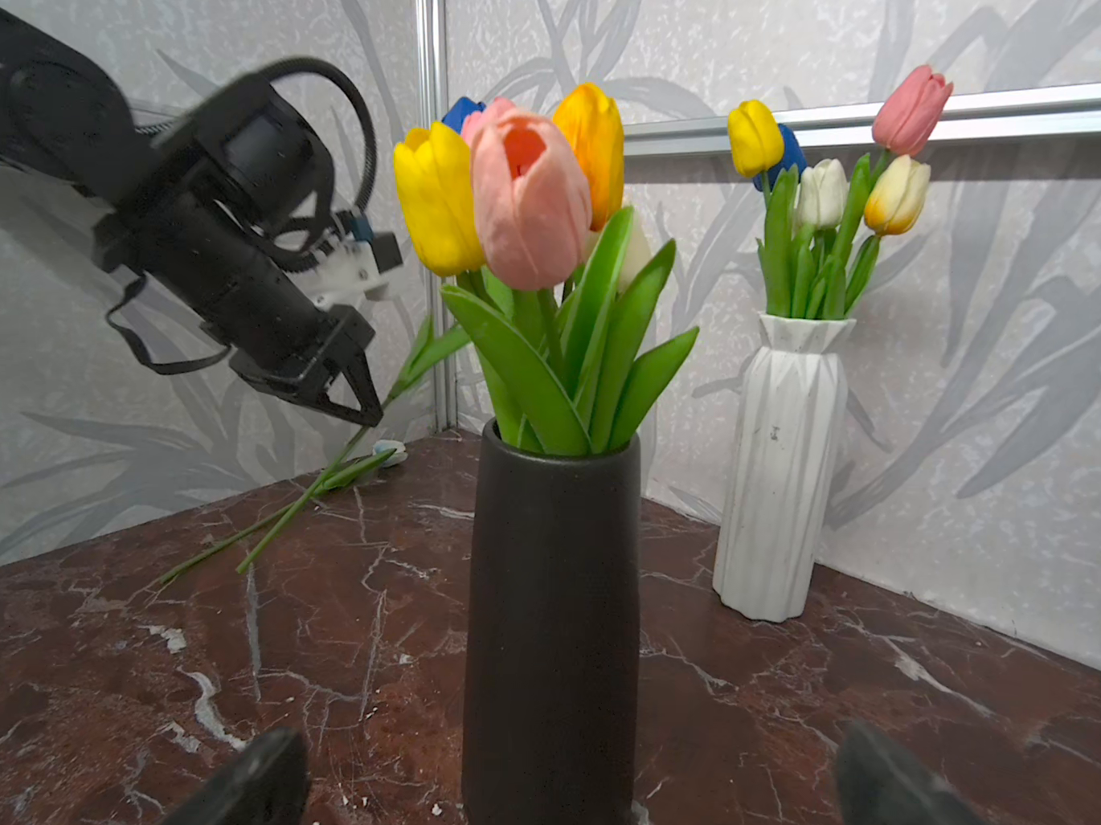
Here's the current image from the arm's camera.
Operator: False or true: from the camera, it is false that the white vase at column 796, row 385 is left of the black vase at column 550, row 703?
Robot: True.
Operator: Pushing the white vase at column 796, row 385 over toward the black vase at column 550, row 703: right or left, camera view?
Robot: Left.
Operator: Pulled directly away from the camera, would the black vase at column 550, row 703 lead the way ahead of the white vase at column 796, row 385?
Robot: No.
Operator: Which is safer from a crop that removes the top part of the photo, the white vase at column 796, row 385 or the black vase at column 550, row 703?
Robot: The black vase.
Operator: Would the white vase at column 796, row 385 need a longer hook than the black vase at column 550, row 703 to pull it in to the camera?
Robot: Yes.
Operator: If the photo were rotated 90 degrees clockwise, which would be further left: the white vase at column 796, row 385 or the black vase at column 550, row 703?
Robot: The black vase.
